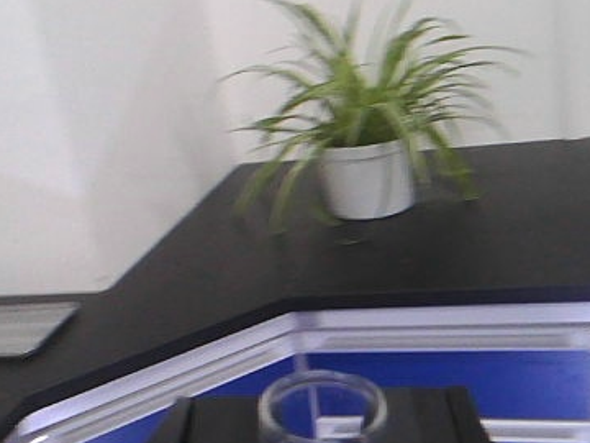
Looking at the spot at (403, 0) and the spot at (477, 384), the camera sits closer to the spot at (477, 384).
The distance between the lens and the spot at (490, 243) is 118.8 cm.
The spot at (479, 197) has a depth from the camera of 139.7 cm.
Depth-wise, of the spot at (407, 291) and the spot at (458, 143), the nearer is the spot at (407, 291).
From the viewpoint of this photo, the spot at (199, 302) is 113.1 cm away.
